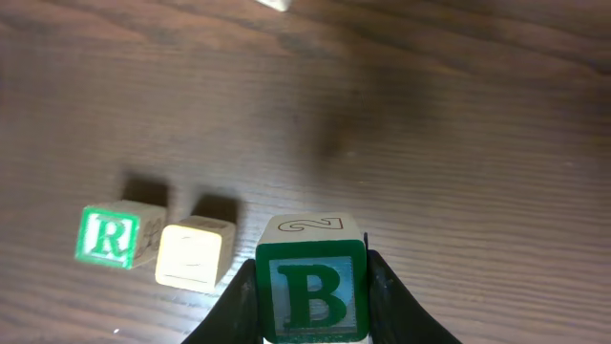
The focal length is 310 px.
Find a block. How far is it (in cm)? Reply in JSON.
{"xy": [310, 256], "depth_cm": 8.3}
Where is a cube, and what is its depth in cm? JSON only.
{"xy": [196, 249], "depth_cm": 15.2}
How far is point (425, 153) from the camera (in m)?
0.177
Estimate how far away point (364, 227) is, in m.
0.178
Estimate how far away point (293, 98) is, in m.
0.180
